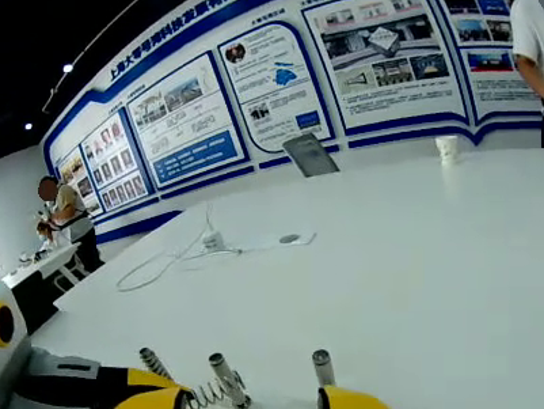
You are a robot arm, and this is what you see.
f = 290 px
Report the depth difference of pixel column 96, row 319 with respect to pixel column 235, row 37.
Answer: -1.663 m
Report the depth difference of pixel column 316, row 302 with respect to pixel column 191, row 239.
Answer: -0.443 m
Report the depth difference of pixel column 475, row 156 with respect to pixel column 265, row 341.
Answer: 0.487 m
